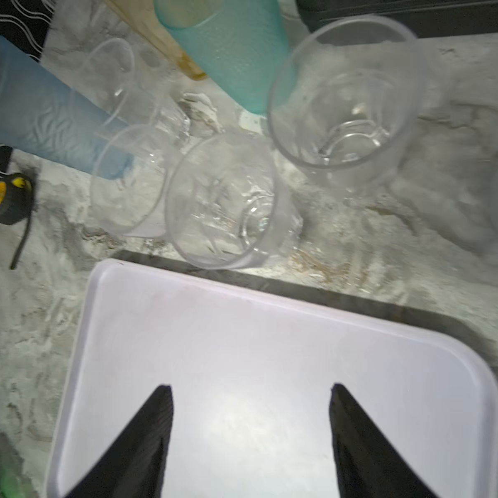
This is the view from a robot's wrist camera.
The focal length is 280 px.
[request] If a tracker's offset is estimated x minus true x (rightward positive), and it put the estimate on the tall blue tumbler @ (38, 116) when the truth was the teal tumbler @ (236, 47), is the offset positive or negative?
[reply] negative
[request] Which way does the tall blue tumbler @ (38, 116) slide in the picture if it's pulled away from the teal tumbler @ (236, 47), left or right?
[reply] left
